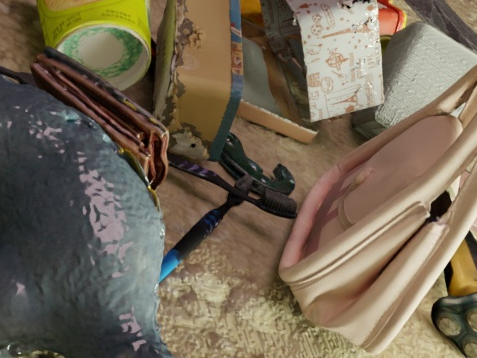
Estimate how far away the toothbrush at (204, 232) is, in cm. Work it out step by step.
Edge pixels: (252, 180), (160, 273)
Real size across the line of sight ≈ 9.6 cm
Size in the image = √((252 − 160)² + (273 − 180)²) = 131 px
Focal length ≈ 920 px
Depth = focal length × real size / size in the image = 920 × 9.6 / 131 = 67.4 cm
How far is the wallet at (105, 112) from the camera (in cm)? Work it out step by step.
Edge pixels: (40, 54), (167, 169)
Real size across the line of sight ≈ 11.8 cm
Size in the image = √((167 − 40)² + (169 − 54)²) = 171 px
Depth = focal length × real size / size in the image = 920 × 11.8 / 171 = 63.5 cm
